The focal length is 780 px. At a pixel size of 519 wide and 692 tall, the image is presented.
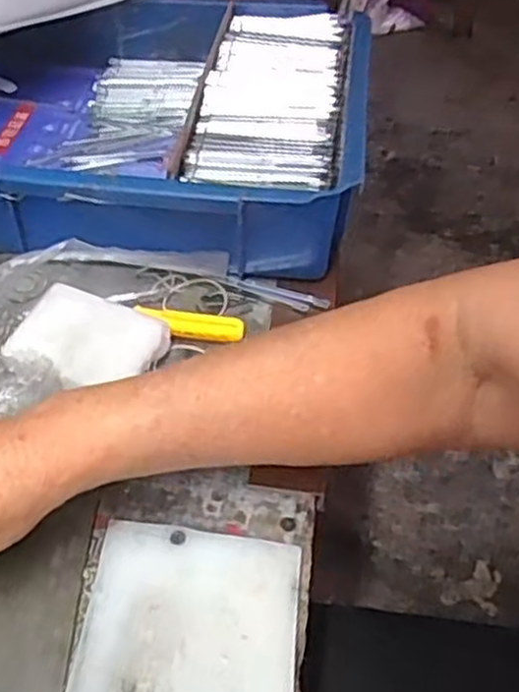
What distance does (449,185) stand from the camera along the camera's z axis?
1605mm

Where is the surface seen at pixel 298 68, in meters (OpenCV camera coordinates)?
(0.028, -0.208, 0.569)

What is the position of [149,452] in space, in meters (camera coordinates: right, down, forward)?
(-0.048, 0.045, 0.335)

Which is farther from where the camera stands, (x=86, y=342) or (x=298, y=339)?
(x=86, y=342)

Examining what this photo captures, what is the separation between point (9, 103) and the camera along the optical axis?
64.5 centimetres

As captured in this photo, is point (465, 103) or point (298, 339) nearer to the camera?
point (298, 339)

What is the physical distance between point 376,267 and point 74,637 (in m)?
1.143

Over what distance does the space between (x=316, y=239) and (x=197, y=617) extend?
248mm

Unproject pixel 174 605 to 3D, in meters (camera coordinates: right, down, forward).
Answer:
(-0.039, 0.114, 0.352)

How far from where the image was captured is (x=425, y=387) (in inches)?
13.25

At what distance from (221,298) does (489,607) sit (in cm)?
71.3

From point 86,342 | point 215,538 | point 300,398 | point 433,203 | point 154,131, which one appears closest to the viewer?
point 300,398

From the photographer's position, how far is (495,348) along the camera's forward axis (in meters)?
0.327

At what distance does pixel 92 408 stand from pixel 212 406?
2.05 inches

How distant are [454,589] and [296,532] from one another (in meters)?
0.730

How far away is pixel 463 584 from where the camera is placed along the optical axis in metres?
1.047

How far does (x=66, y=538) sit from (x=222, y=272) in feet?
0.645

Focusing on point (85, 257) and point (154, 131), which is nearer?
point (85, 257)

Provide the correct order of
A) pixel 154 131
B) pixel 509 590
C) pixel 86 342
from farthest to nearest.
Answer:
pixel 509 590 → pixel 154 131 → pixel 86 342

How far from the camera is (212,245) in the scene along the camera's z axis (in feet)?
1.606

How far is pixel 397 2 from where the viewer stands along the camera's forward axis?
1.971m

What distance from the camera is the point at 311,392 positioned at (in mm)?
337

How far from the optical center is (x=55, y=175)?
45.6 cm
